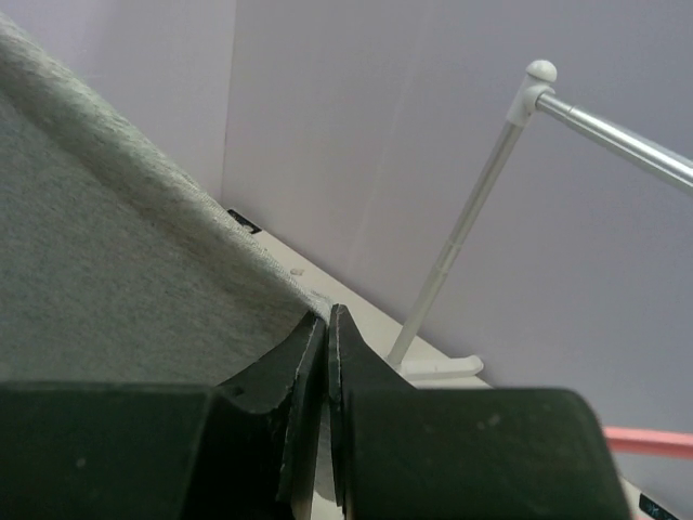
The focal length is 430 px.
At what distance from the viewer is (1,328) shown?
0.552 ft

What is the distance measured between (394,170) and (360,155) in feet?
0.248

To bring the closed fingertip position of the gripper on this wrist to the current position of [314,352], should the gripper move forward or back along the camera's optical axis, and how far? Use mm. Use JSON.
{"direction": "back", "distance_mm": 50}

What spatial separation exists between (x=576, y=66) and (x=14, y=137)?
60.2 centimetres

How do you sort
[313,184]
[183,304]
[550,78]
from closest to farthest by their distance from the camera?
1. [183,304]
2. [550,78]
3. [313,184]

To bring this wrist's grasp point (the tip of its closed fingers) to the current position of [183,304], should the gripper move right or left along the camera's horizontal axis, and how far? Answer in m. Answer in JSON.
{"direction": "left", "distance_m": 0.061}

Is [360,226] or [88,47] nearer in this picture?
[88,47]

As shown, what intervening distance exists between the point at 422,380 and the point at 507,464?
75.4cm

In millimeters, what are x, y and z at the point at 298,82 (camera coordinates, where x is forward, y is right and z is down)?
(793, -91, -344)

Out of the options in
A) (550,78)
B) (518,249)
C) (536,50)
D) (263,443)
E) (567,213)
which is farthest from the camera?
(518,249)

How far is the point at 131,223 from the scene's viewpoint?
0.174 meters

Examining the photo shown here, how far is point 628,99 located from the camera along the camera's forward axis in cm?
52.1

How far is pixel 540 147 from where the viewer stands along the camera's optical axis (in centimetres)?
60.0

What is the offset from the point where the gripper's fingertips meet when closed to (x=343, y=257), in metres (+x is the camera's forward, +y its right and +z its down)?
(0.751, 0.000, -0.036)

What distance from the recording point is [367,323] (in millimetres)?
834

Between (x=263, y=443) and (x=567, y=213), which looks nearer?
(x=263, y=443)

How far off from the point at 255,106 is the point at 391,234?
391mm

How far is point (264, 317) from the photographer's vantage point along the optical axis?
0.169 metres

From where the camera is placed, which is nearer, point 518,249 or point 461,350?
point 518,249

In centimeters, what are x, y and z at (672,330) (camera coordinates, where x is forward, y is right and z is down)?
(58.8, 45.7, 9.1)

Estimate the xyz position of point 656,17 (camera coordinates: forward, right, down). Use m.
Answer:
(0.479, 0.353, -0.283)

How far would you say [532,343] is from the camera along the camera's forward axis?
2.368 feet

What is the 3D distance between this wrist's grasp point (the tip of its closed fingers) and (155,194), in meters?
0.086

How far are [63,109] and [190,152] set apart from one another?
784mm

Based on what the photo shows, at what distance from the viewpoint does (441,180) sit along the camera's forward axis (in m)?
0.709

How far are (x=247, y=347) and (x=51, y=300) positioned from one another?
0.083 metres

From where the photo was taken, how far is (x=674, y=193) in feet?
1.722
